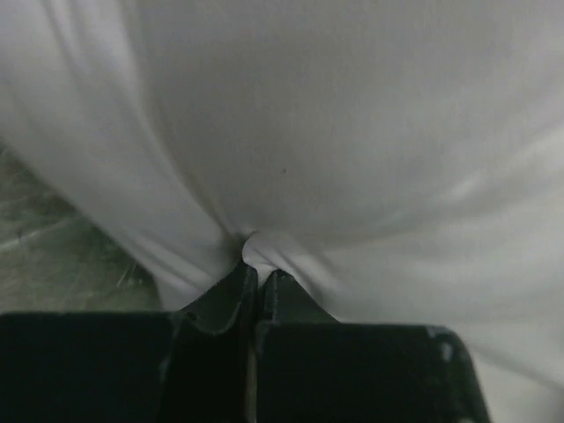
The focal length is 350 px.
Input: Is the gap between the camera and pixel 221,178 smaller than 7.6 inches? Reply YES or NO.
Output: YES.
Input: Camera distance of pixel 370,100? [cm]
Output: 13.8 centimetres from the camera.
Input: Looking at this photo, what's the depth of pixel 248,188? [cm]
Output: Roughly 14.6 centimetres from the viewpoint.
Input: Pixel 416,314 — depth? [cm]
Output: The camera is 15.7 centimetres from pixel 416,314.
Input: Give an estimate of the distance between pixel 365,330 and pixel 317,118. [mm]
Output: Roughly 118 millimetres in a straight line.
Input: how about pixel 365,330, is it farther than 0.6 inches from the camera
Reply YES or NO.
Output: YES.
